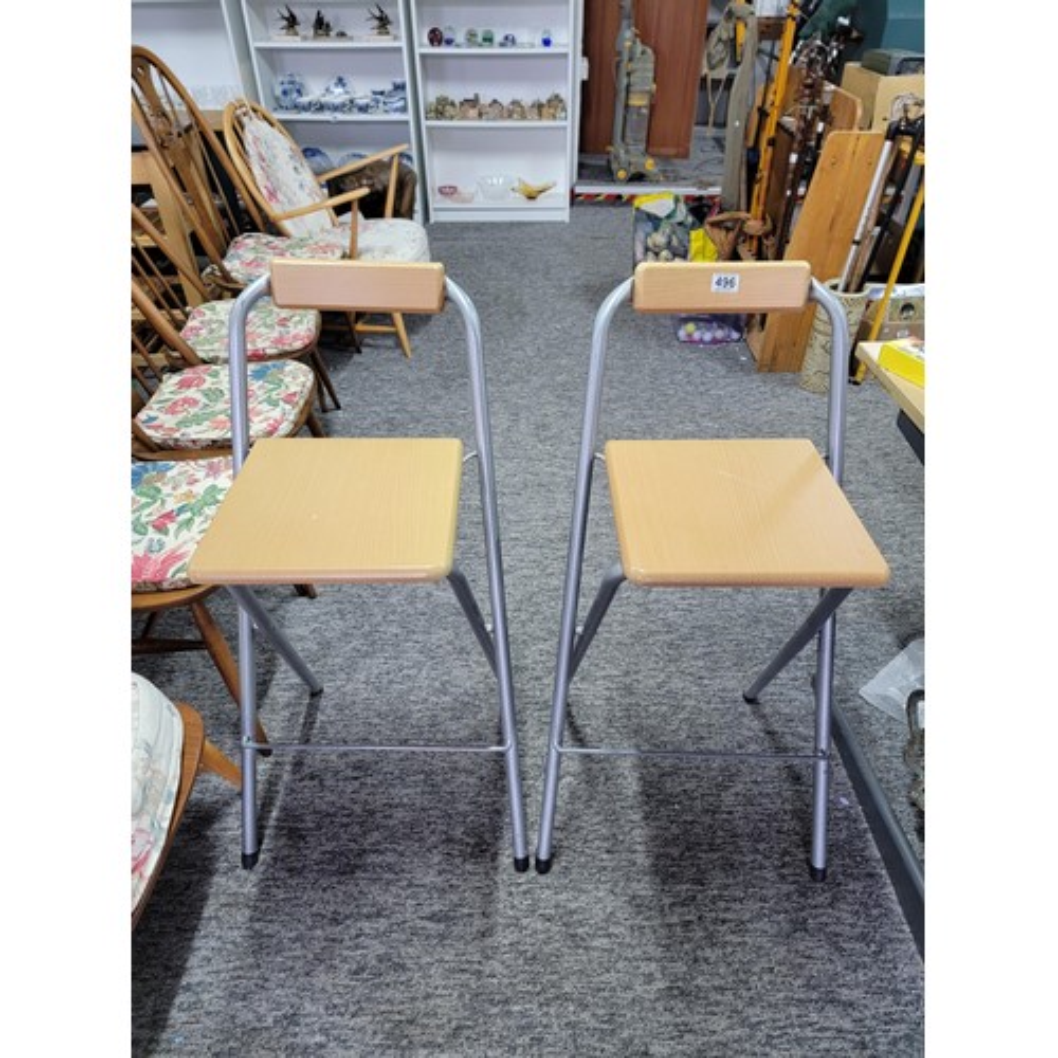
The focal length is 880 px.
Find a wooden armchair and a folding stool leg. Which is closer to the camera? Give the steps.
Wooden armchair: at (314, 202), depth ≈ 281.3 cm
Folding stool leg: at (574, 580), depth ≈ 121.7 cm
Compare the depths: 121.7 < 281.3
Closer: folding stool leg
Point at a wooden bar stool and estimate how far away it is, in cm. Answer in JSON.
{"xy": [718, 517], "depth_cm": 106.0}
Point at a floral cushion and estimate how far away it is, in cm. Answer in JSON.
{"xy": [151, 777], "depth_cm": 117.0}
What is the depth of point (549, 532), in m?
2.033
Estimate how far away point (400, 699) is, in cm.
164.2
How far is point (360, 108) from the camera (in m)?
3.723
